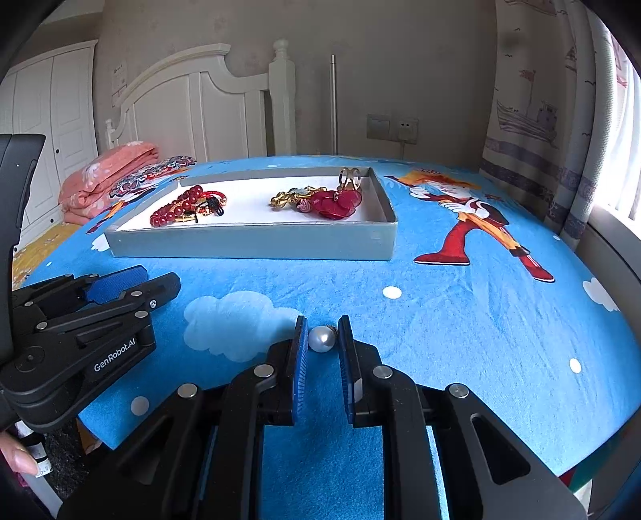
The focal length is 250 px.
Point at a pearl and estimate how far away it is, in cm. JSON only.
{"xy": [321, 338], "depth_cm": 11.9}
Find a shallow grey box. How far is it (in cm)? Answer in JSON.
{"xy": [328, 239], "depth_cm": 17.9}
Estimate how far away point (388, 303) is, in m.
0.15
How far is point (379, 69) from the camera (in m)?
0.63
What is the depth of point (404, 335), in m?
0.13
